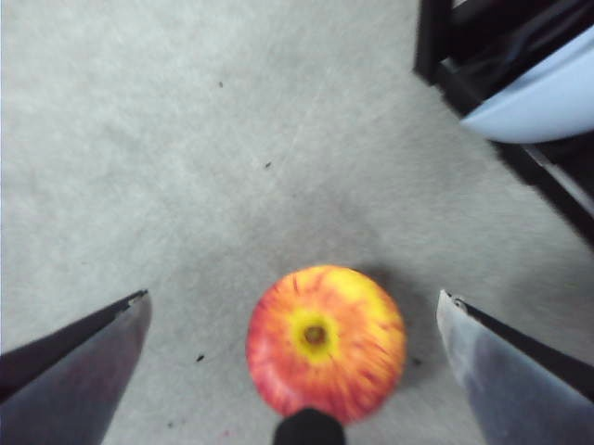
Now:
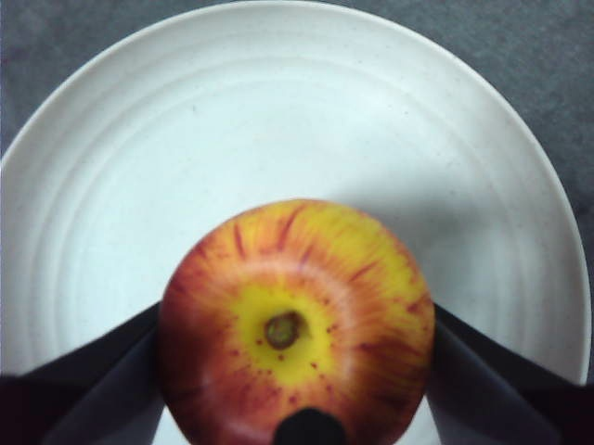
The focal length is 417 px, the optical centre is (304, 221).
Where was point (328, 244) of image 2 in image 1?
moved
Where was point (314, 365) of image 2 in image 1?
moved
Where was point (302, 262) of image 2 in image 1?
moved
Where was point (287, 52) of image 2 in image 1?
out of view
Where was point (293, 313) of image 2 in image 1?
moved
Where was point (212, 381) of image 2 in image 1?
moved
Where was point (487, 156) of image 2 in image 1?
out of view
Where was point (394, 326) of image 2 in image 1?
moved
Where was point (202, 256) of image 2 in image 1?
moved
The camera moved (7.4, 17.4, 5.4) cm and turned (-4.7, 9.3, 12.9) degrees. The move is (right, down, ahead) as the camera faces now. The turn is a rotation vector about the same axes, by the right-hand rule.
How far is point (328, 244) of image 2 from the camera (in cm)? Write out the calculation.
Match in image 1: it moved, so can't triangulate
Estimated depth ≈ 9.0 cm
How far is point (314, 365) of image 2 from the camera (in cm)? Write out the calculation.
Match in image 1: it moved, so can't triangulate
Estimated depth ≈ 8.5 cm
